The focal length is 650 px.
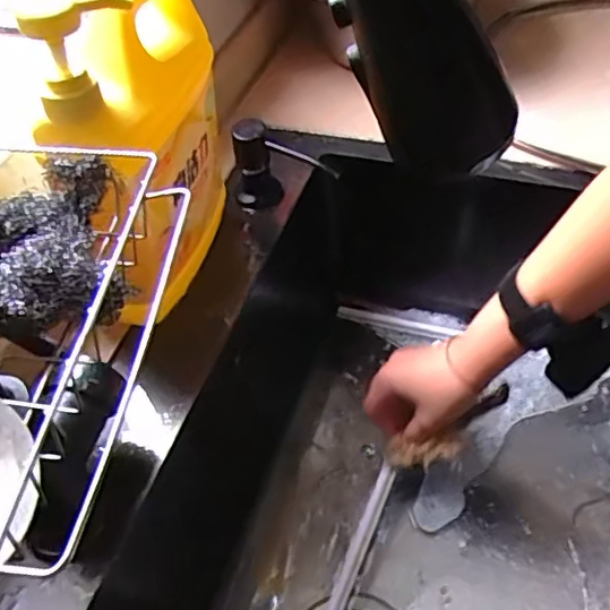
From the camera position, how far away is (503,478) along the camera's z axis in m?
0.621

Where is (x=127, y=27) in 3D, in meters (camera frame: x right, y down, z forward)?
(-0.093, -0.145, 0.330)

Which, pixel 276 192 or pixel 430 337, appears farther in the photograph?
pixel 430 337

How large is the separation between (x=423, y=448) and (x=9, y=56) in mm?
458

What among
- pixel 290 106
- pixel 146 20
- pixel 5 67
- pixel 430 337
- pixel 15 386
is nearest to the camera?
pixel 15 386

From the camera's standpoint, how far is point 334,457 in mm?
643

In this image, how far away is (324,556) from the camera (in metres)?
0.583

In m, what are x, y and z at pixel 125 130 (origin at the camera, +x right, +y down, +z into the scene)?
(-0.103, -0.100, 0.365)

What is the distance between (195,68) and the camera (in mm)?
415

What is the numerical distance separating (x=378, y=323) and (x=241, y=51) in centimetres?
33.0

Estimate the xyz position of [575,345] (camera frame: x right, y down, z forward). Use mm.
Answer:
(204, 30, 491)

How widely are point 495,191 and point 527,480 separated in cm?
29.9

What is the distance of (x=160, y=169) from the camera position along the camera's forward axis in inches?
15.67

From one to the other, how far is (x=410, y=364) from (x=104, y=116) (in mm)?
312

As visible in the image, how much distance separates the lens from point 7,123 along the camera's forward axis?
1.752 ft

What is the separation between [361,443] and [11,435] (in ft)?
1.478

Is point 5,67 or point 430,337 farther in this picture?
point 430,337

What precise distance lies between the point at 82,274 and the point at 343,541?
410 millimetres

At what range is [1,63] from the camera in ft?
1.622

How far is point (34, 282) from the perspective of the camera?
0.265 metres

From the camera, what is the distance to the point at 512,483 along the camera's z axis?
0.619 metres

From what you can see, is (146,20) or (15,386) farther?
(146,20)

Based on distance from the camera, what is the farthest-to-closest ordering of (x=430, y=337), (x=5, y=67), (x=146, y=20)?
1. (x=430, y=337)
2. (x=5, y=67)
3. (x=146, y=20)
